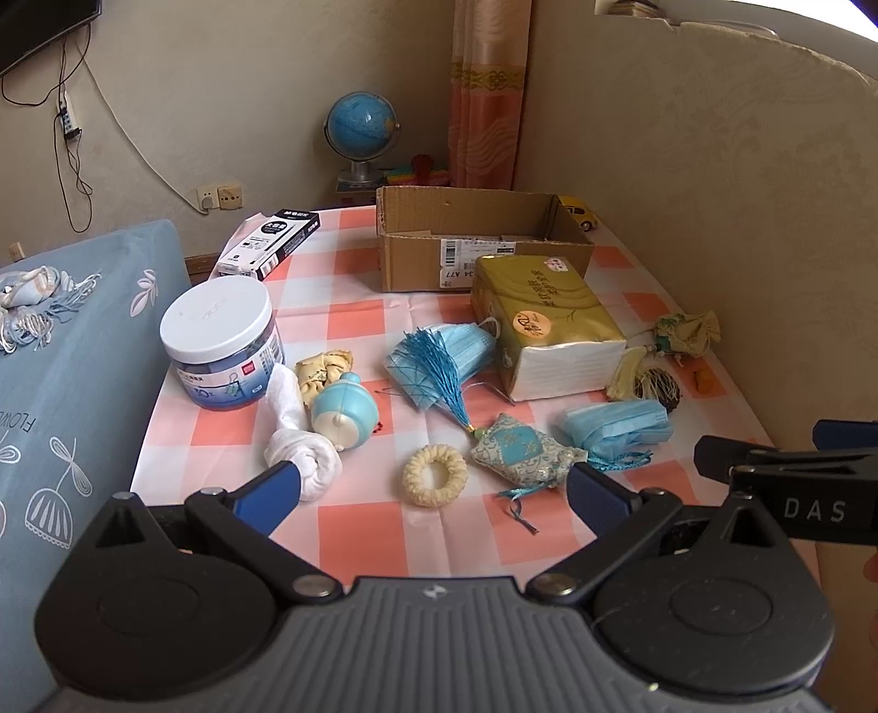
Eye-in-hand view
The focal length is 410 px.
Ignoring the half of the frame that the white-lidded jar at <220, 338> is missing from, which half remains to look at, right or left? left
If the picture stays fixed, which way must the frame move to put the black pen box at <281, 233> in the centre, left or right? left
